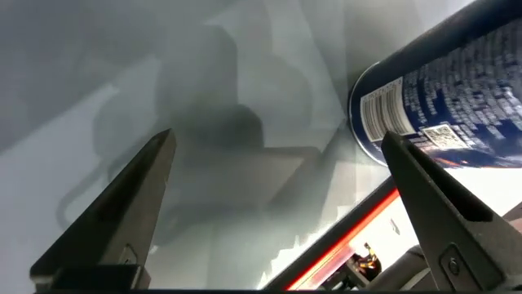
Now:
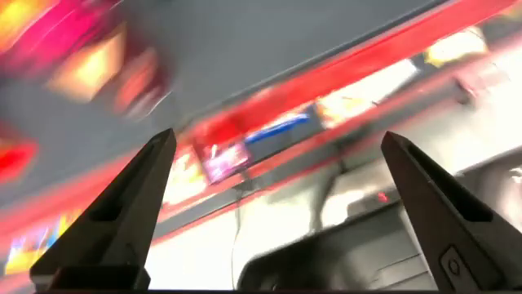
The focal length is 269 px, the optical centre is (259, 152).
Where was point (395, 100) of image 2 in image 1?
hidden
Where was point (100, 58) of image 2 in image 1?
out of view
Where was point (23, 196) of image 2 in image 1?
out of view
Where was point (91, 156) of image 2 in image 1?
out of view
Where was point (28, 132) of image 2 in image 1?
out of view
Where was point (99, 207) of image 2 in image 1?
on the gripper
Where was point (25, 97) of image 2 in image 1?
out of view
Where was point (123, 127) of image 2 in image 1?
out of view
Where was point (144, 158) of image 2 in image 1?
on the gripper
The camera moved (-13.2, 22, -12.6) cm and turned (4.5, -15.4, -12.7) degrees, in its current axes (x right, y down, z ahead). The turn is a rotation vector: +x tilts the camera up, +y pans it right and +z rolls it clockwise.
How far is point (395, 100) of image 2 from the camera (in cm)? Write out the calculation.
Match in image 1: hidden, so can't triangulate
Depth by eye ≈ 69.1 cm
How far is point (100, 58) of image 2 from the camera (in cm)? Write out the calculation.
Match in image 1: out of view, so can't triangulate
Depth by eye ≈ 18.9 cm
